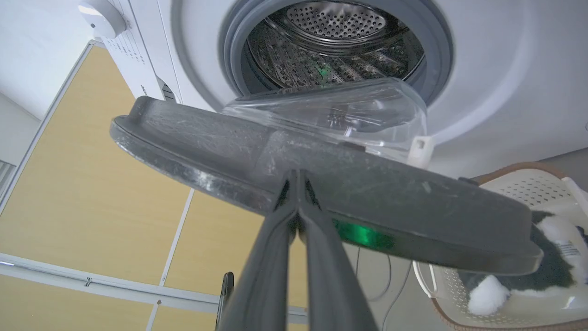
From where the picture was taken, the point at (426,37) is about 26.2 cm away.
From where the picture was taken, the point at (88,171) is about 92.7 cm away.
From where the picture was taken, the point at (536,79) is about 26.7 cm away.
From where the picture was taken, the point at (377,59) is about 35.6 cm away.
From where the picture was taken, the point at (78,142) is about 91.0 cm away.
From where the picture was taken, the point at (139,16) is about 28.2 cm away.
